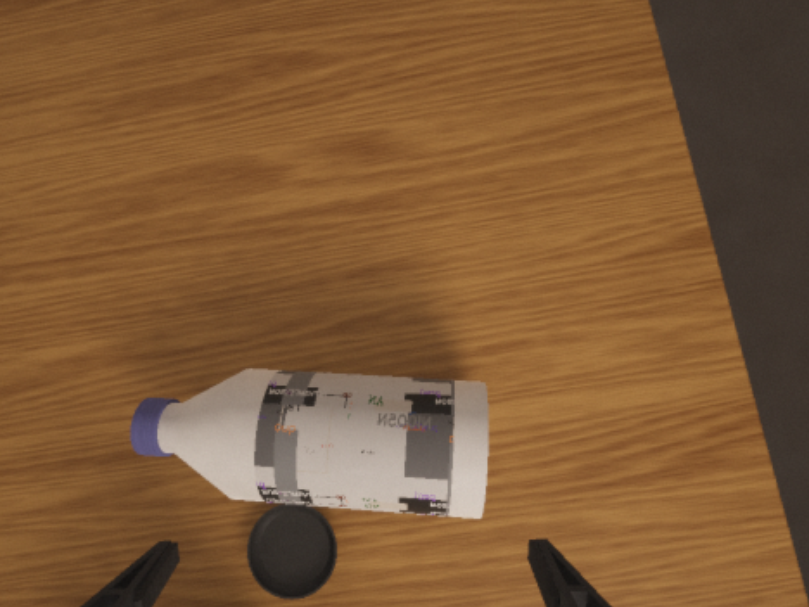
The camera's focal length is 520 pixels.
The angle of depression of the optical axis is 77 degrees.
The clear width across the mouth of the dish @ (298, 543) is 4.7 centimeters.
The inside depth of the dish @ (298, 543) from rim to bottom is 0.6 centimeters.
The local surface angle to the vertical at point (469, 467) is 78 degrees.
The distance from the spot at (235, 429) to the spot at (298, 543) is 9.2 centimeters.
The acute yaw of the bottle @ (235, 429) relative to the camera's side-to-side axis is 3 degrees.
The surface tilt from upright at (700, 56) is 0 degrees.
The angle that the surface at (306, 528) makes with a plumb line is 90 degrees.
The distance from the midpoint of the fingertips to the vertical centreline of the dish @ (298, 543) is 7.1 centimeters.
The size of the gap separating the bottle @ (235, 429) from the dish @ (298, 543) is 1.2 centimeters.
